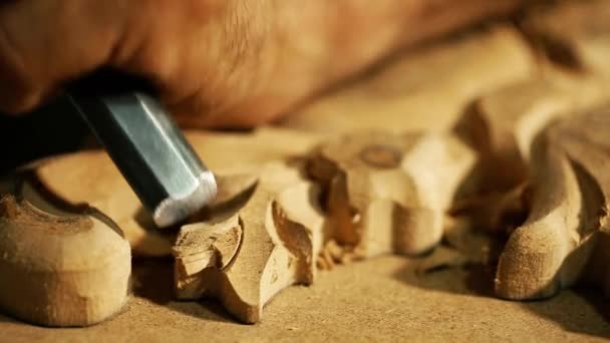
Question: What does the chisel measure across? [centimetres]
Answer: The chisel: about 2.0 cm.

